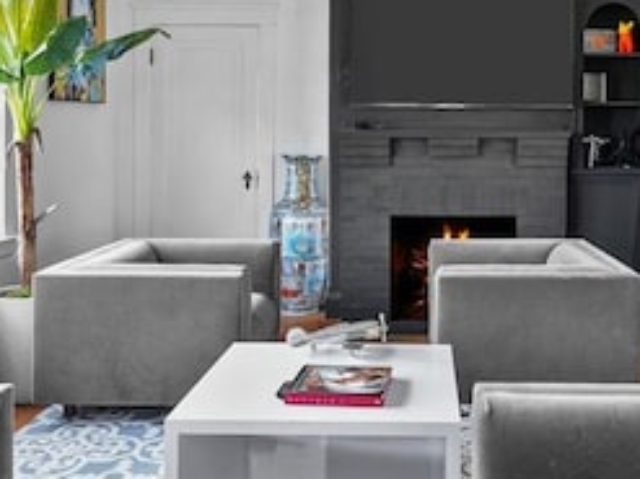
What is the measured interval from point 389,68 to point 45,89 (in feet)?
7.11

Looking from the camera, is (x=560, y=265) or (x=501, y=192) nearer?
(x=560, y=265)

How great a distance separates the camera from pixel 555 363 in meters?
3.54

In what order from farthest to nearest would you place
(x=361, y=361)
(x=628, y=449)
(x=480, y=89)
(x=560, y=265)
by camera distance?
(x=480, y=89) > (x=560, y=265) > (x=361, y=361) > (x=628, y=449)

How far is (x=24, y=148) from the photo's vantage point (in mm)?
4115

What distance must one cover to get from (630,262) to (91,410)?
3.59 m

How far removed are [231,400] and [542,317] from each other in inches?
59.3

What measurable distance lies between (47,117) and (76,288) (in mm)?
1795

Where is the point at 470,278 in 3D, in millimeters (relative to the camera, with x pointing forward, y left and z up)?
(3535, -633, -157)

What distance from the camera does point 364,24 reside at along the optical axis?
5586 mm

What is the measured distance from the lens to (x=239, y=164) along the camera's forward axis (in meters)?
6.21

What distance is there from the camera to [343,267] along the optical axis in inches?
228

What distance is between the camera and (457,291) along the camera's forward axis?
3.55m

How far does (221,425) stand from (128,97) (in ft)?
13.9

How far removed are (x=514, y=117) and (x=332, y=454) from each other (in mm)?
3363

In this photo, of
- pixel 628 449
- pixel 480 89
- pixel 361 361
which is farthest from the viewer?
pixel 480 89

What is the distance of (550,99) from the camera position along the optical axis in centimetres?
545

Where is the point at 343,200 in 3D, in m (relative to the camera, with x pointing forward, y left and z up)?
(5.78, -0.18, 0.27)

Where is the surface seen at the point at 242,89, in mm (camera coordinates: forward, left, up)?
(6144, 531, 1080)

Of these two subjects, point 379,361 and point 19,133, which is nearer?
point 379,361

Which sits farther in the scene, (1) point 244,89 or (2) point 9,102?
(1) point 244,89

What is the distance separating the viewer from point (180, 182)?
20.6ft

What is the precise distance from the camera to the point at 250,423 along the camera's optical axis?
7.82 ft
